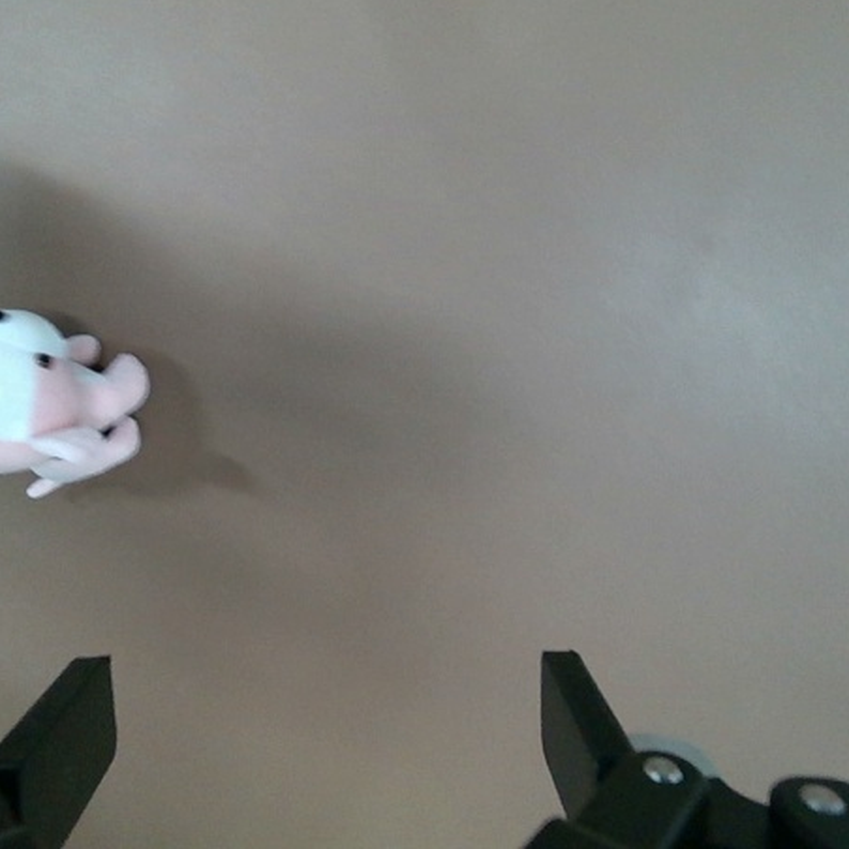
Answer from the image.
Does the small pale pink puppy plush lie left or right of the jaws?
left
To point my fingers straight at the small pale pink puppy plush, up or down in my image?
up
